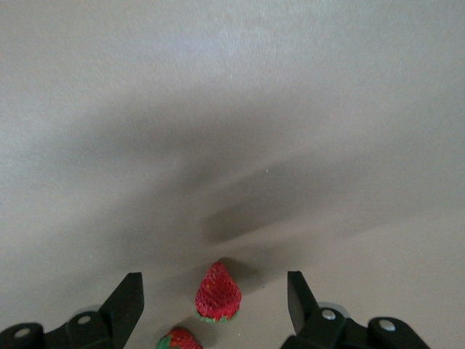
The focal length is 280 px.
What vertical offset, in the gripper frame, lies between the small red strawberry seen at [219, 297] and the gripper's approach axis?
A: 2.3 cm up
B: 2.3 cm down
B: 2.3 cm down
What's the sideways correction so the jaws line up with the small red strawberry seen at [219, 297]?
0.1 cm to the right
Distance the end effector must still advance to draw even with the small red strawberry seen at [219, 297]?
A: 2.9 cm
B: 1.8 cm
B: 1.8 cm
